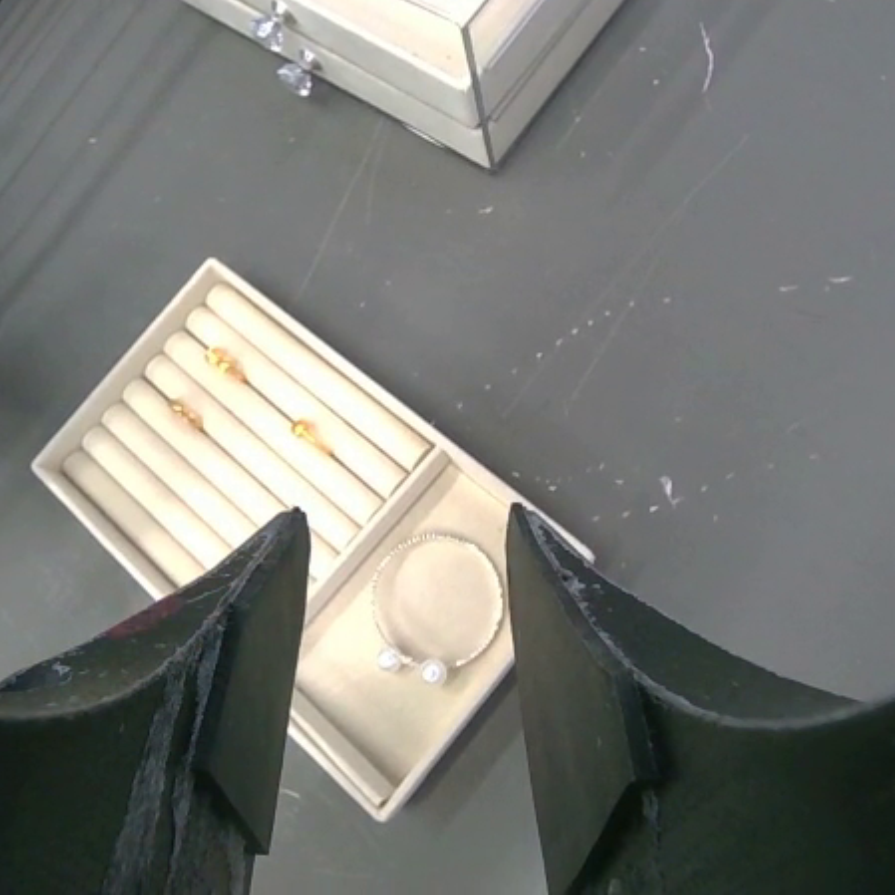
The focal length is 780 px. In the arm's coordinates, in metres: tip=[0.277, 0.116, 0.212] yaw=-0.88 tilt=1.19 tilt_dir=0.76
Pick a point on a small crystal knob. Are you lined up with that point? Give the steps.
Small crystal knob: at (270, 26)
Going straight down, the gripper lands at: (493, 608)
Offset right in the image ≈ -0.095 m
Offset up in the image ≈ 0.269 m
Image right, in the arm's axes = (cos(yaw), sin(yaw)) = (cos(-0.88), sin(-0.88)) = (0.637, -0.771)
Image up, in the arm's axes = (-sin(yaw), cos(yaw)) = (0.771, 0.637)
Move = offset right × image right + offset up × image up = -0.095 × (0.637, -0.771) + 0.269 × (0.771, 0.637) = (0.147, 0.245) m
Target = tip + move = (0.277, 0.116) + (0.147, 0.245) = (0.424, 0.361) m
Length of the move = √(0.147² + 0.245²) = 0.286 m
Lined up (within 0.02 m)? 0.286 ≥ 0.02, so no
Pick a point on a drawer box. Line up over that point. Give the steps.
Drawer box: at (230, 417)
Going straight down, the gripper lands at: (493, 608)
Offset right in the image ≈ -0.121 m
Offset up in the image ≈ 0.089 m
Image right, in the arm's axes = (cos(yaw), sin(yaw)) = (cos(-0.88), sin(-0.88)) = (0.637, -0.771)
Image up, in the arm's axes = (-sin(yaw), cos(yaw)) = (0.771, 0.637)
Move = offset right × image right + offset up × image up = -0.121 × (0.637, -0.771) + 0.089 × (0.771, 0.637) = (-0.008, 0.150) m
Target = tip + move = (0.277, 0.116) + (-0.008, 0.150) = (0.269, 0.266) m
Length of the move = √((-0.008)² + 0.150²) = 0.150 m
Lined up before the move (within 0.02 m)? 0.150 ≥ 0.02, so no
